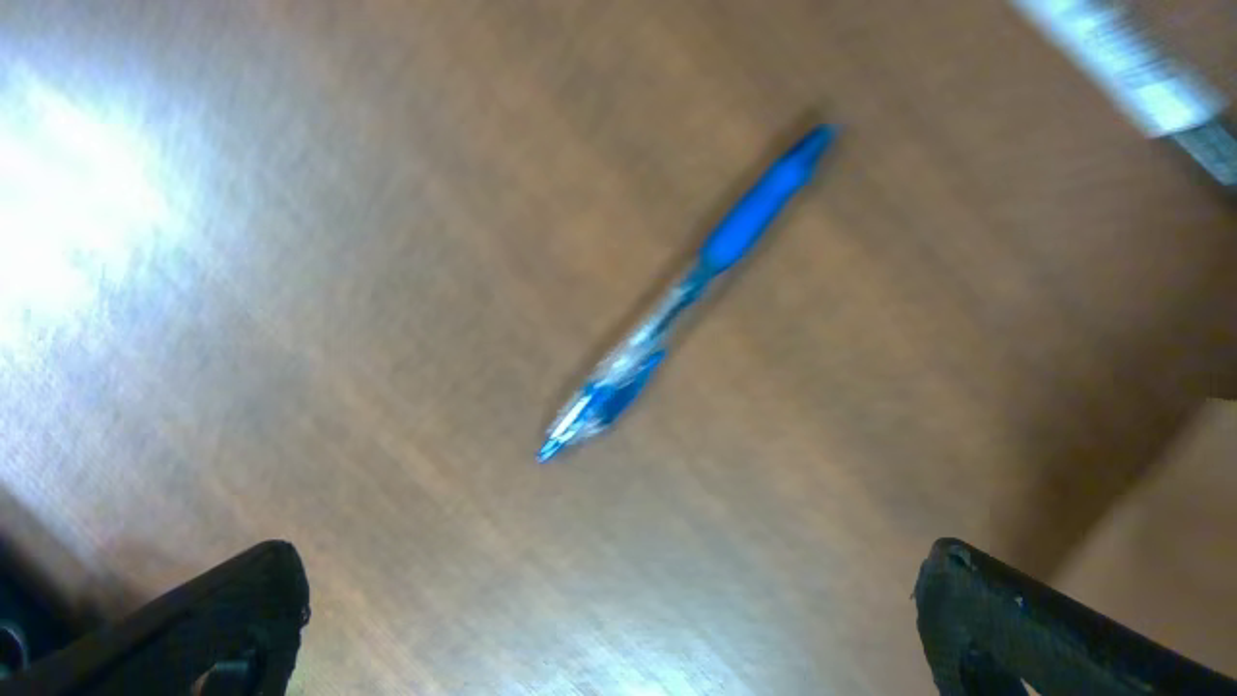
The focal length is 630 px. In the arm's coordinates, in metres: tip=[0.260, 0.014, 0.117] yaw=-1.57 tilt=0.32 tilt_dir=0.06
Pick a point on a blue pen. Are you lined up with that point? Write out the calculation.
Blue pen: at (621, 376)
Going straight down, the gripper lands at: (625, 397)
Offset right in the image: about -0.002 m
Offset up in the image: about 0.008 m
Image right, in the arm's axes = (cos(yaw), sin(yaw)) = (cos(-1.57), sin(-1.57)) = (0.001, -1.000)
Image up, in the arm's axes = (-sin(yaw), cos(yaw)) = (1.000, 0.001)
Move = offset right * image right + offset up * image up = -0.002 * (0.001, -1.000) + 0.008 * (1.000, 0.001) = (0.008, 0.002) m
Target = tip + move = (0.260, 0.014) + (0.008, 0.002) = (0.268, 0.016) m
Distance to move = sqrt(0.008^2 + 0.002^2) = 0.008 m
Lined up (within 0.02 m)? 0.008 < 0.02, so yes
